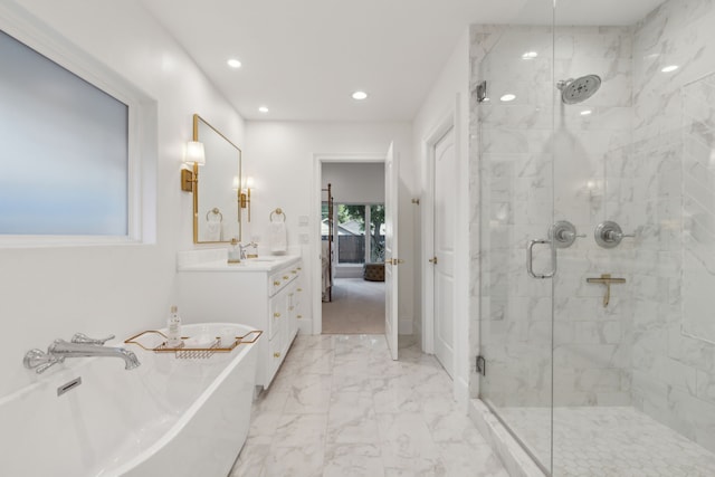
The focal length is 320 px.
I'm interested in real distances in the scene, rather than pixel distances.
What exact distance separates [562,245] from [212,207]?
8.61 feet

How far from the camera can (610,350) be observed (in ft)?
6.06

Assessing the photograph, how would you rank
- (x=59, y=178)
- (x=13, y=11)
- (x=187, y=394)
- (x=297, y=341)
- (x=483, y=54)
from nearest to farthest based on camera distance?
(x=13, y=11), (x=59, y=178), (x=187, y=394), (x=483, y=54), (x=297, y=341)

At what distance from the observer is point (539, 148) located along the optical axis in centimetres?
176

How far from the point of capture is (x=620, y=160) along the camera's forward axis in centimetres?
180

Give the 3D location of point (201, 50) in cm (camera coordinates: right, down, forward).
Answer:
(-114, -137, 236)

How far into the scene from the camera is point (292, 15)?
77.9 inches

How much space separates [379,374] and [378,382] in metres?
0.14

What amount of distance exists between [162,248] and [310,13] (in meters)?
1.73

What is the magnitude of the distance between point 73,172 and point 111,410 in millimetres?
1106

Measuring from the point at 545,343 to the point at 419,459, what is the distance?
900mm

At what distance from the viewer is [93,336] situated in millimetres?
1547

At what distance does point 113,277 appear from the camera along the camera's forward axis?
1.68 meters

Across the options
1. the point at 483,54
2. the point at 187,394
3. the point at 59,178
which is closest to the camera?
the point at 59,178

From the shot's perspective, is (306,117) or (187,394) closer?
(187,394)

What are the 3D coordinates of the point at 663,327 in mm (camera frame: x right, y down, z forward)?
(1661, 486, 1759)

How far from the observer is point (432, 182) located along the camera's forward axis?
3088 mm

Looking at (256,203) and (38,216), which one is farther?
(256,203)

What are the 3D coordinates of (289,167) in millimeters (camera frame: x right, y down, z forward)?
(-784, -830, 3754)

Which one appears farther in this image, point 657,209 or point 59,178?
point 657,209

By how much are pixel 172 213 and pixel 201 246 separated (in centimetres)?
48

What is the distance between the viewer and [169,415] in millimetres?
1681

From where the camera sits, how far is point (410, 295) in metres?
3.79
